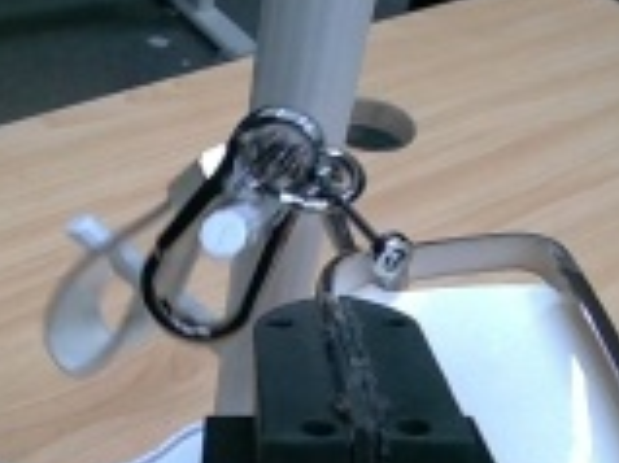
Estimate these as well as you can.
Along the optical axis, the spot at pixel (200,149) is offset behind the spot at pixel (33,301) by 8.9 cm.
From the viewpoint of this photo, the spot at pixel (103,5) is 184.8 cm away.
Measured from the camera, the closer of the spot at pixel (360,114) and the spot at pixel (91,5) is the spot at pixel (360,114).
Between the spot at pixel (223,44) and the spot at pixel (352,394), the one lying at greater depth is the spot at pixel (223,44).
